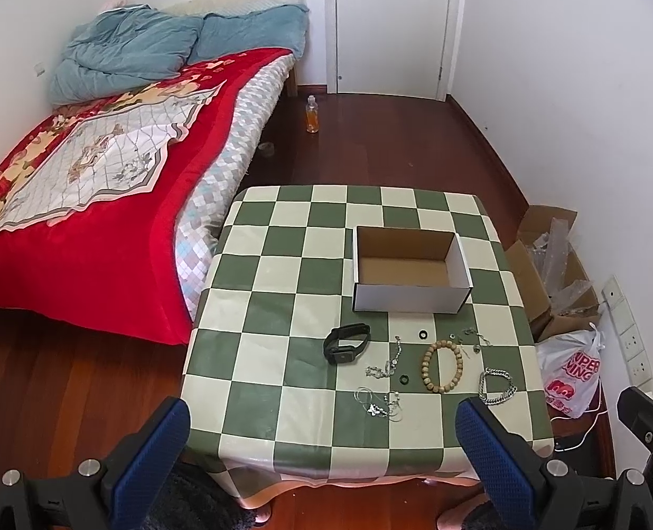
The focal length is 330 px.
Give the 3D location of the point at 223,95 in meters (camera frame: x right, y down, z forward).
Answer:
(-0.368, -0.635, 1.034)

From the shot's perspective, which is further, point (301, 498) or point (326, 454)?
point (301, 498)

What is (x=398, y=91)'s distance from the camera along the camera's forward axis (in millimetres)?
2252

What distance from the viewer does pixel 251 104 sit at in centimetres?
106.2

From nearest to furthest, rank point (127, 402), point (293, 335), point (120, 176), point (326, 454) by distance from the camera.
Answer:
point (326, 454)
point (293, 335)
point (120, 176)
point (127, 402)

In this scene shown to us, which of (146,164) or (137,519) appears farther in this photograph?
(146,164)

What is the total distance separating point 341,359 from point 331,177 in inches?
47.20

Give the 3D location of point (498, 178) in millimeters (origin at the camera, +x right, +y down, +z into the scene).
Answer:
(944, -503, 1567)

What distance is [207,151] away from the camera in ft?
2.599

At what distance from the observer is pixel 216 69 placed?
1425 millimetres

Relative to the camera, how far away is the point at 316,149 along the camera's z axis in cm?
167.9

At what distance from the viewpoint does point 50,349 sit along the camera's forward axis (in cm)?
89.8

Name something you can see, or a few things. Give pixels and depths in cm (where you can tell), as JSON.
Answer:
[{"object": "heavy silver link bracelet", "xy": [496, 387]}, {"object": "open white cardboard box", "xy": [411, 276], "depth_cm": 54.8}, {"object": "black smartwatch", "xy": [345, 346], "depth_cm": 43.2}, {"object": "wooden bead bracelet", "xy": [442, 367]}, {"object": "small table", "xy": [265, 274], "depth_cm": 55.6}, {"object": "thin silver chain", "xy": [390, 365]}]

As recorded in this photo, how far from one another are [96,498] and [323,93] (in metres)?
2.651

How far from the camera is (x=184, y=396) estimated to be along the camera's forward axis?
409 mm

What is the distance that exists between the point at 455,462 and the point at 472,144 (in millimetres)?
1924

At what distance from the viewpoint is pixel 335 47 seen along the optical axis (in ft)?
6.521

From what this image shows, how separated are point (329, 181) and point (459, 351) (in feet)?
3.840
